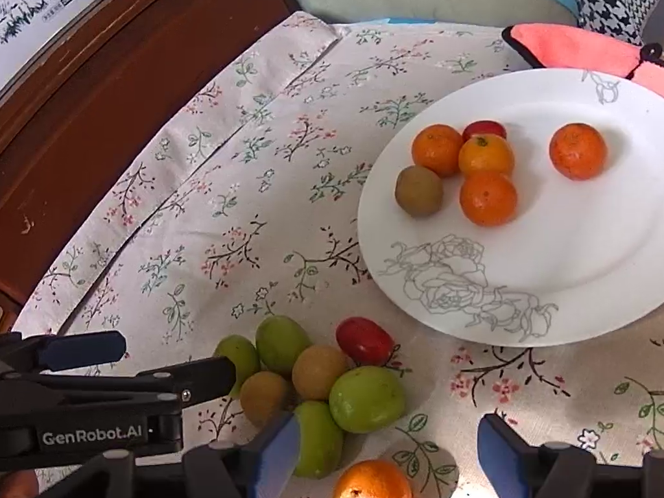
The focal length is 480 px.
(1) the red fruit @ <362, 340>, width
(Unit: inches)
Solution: About 0.8 in
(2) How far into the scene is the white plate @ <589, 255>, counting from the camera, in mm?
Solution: About 221 mm
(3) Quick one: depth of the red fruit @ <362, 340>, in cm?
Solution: About 22.8 cm
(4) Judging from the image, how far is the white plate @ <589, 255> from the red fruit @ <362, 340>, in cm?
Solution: About 11.8 cm
